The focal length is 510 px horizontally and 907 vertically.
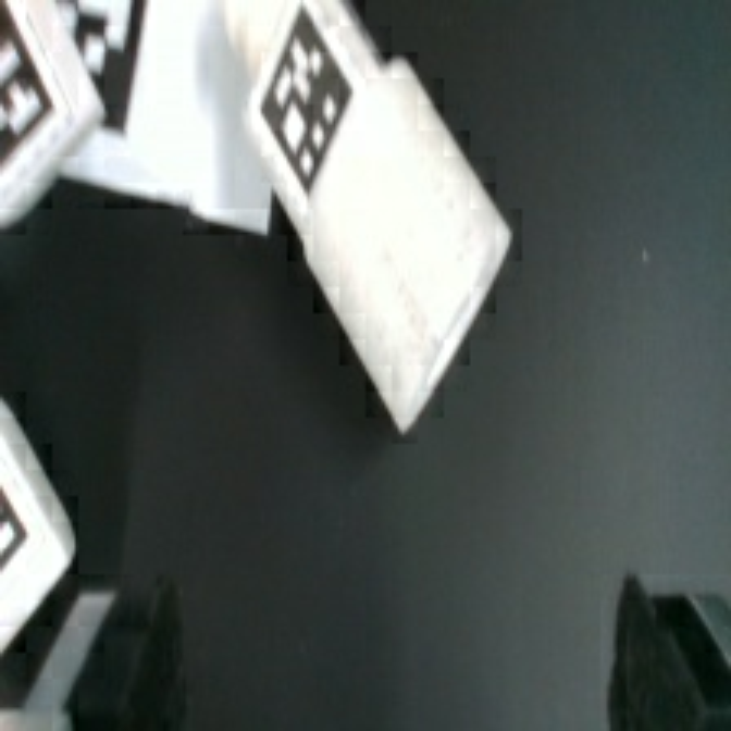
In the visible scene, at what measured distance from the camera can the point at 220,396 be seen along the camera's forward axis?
0.161 meters

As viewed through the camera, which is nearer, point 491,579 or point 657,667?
point 657,667

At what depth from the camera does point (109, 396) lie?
16.0cm

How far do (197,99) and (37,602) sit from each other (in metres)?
0.098

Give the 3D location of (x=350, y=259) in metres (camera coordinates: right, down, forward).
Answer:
(-0.005, -0.014, 0.131)

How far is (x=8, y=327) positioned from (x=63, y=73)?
0.180 feet

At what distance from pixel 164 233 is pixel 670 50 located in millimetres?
178

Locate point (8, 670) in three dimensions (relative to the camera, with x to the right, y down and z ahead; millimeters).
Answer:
(-104, 50, 147)

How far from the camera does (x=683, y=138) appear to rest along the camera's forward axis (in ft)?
0.585

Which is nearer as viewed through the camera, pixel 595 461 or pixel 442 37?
pixel 595 461

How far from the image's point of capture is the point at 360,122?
0.129 metres

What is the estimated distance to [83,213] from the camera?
168 millimetres

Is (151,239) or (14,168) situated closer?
(14,168)

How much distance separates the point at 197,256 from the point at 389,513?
0.078 meters

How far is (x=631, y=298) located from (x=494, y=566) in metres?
0.068

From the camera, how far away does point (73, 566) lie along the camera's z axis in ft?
0.497

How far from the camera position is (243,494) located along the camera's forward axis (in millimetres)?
156

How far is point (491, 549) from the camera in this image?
15.5 centimetres

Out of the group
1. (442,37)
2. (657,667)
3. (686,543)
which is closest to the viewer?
(657,667)

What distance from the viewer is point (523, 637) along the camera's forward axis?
0.151 m

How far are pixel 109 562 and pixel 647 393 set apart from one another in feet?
0.549

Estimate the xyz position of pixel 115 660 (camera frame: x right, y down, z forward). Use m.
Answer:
(-0.035, 0.023, 0.071)

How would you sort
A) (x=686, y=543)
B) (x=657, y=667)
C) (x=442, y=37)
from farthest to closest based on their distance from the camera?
(x=442, y=37) → (x=686, y=543) → (x=657, y=667)
